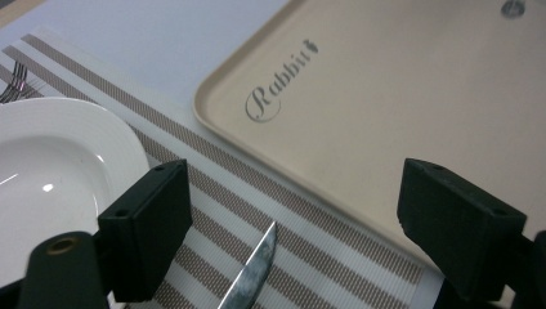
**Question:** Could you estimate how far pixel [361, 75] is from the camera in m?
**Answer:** 0.237 metres

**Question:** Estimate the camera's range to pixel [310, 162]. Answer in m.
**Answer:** 0.200 metres

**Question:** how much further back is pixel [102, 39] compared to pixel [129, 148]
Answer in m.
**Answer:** 0.119 metres

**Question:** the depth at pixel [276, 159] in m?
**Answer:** 0.204 metres

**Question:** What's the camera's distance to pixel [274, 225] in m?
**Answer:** 0.177 metres

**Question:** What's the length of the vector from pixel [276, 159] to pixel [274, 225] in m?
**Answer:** 0.050 metres

